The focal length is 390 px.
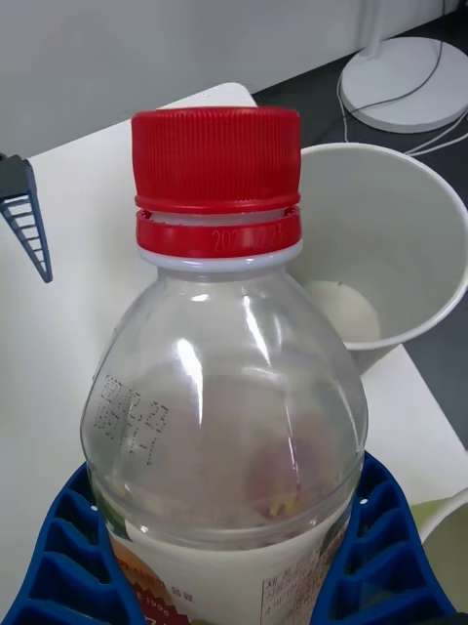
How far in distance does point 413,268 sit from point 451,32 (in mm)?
2045

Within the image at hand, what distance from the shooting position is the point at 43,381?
1.824ft

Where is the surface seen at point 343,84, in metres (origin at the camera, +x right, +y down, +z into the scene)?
(0.516, -1.046, 1.721)

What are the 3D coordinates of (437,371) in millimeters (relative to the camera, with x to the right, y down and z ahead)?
(649, 176, 1192)

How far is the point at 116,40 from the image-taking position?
1.360 metres

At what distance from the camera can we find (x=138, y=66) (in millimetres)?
1476

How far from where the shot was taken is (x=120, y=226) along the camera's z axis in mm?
663

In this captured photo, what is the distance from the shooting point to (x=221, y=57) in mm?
1592

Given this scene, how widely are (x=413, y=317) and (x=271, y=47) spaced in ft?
5.593

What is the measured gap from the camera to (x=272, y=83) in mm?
1816

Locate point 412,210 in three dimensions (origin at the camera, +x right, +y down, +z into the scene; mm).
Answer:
(182, -104, 379)

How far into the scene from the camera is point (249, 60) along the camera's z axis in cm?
165.5

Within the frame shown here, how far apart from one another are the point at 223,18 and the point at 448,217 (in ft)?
5.061

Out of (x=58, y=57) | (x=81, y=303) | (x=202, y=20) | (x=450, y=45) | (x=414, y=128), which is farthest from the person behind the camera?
(x=450, y=45)

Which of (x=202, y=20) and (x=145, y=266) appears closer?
(x=145, y=266)

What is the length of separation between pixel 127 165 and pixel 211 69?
119.1 centimetres

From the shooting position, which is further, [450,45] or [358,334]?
[450,45]

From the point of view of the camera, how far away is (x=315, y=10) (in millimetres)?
1565

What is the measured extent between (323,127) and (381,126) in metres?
0.249

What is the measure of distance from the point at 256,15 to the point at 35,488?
176.1 cm

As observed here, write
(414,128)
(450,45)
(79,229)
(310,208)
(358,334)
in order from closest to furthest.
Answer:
(310,208), (358,334), (79,229), (414,128), (450,45)

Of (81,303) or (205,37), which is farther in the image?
(205,37)

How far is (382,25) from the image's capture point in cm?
168.4
